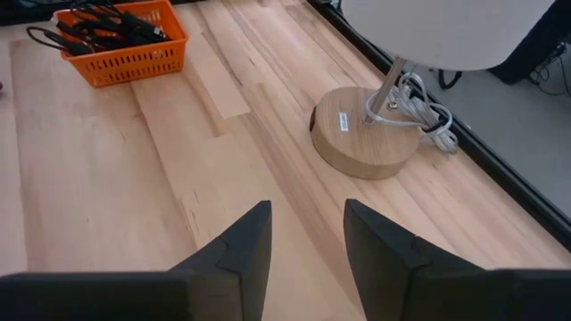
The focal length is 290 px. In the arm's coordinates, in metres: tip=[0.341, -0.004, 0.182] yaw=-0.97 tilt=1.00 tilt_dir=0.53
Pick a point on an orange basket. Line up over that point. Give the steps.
Orange basket: at (134, 54)
Where the gripper would land: (271, 307)
Error right in the picture ≈ -0.192 m
Error up in the picture ≈ 0.284 m
Picture right, in the arm's axes = (cos(yaw), sin(yaw)) = (cos(-0.97), sin(-0.97)) = (0.565, -0.825)
Picture up, in the arm's axes = (-sin(yaw), cos(yaw)) = (0.825, 0.565)
Move = error right × picture right + error up × picture up = -0.192 × (0.565, -0.825) + 0.284 × (0.825, 0.565) = (0.126, 0.319) m
Goal = tip + move = (0.341, -0.004) + (0.126, 0.319) = (0.467, 0.315) m
Distance to move = √(0.126² + 0.319²) = 0.343 m
Lined up already (within 0.02 m)? 0.343 ≥ 0.02, so no
